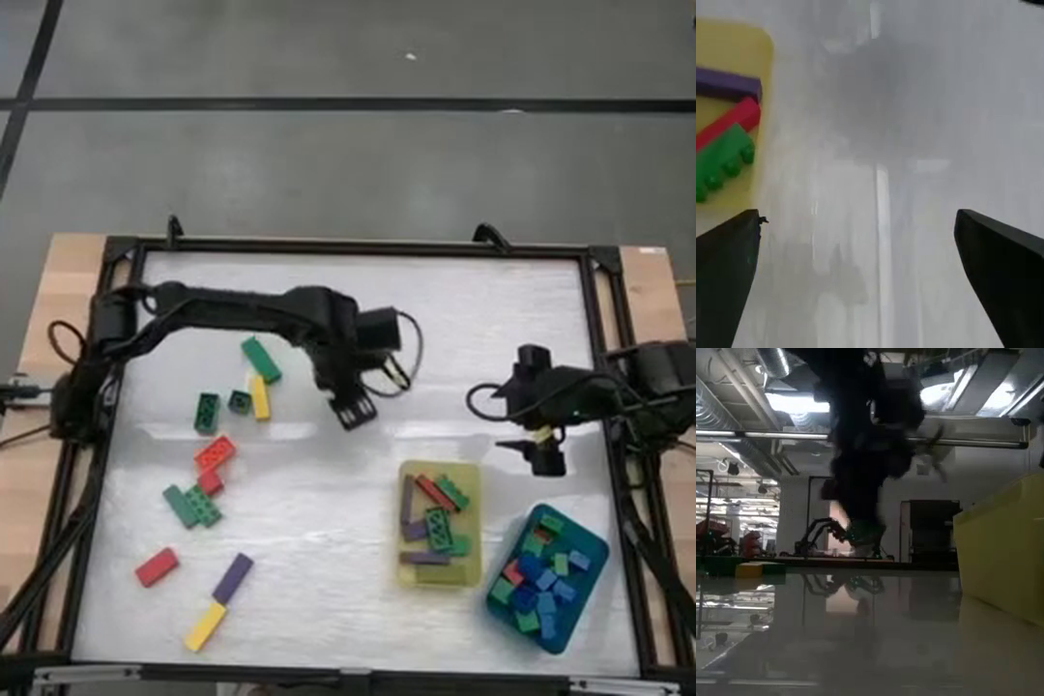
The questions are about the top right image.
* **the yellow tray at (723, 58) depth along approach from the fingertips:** 21 cm
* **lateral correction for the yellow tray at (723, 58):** left: 10 cm
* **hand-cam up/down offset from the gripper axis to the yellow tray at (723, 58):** up: 5 cm
